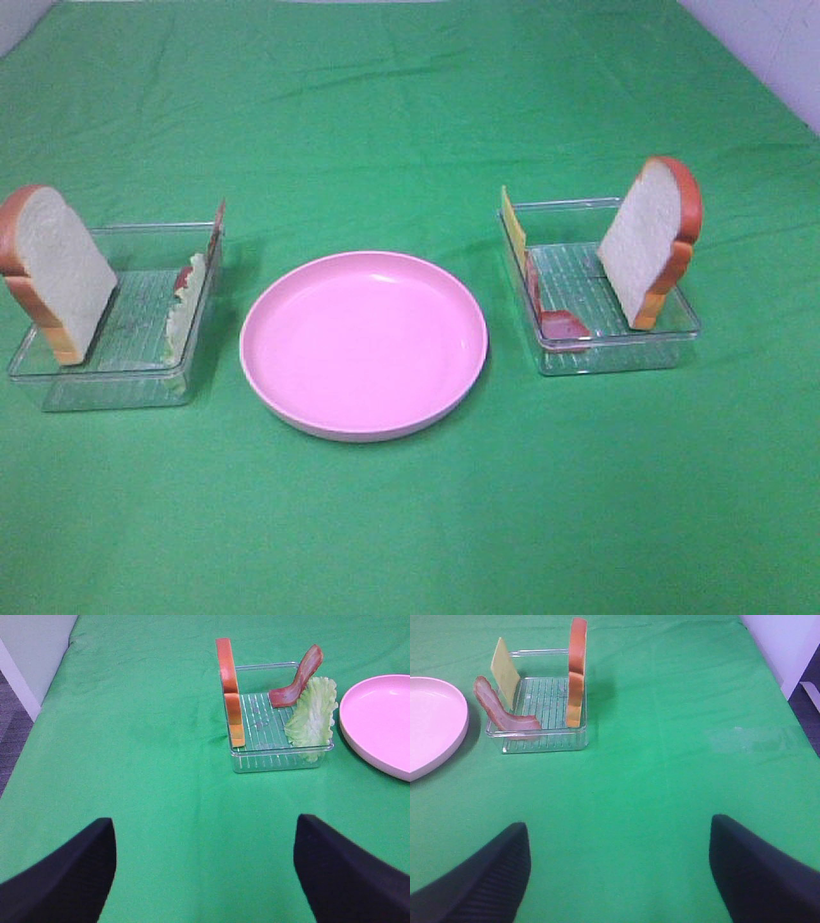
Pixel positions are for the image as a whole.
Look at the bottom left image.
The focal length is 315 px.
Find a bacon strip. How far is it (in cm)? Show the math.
Pixel: (298, 676)
Edges: (274, 706), (322, 653)
Size in the image = √((322 - 274)² + (706 - 653)²) = 72 px
Physical size ≈ 10.9 cm
Depth = focal length · physical size / size in the image = 315 · 10.9 / 72 = 47.7 cm
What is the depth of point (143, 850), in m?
0.377
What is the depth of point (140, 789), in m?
0.435
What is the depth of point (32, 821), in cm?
41.1
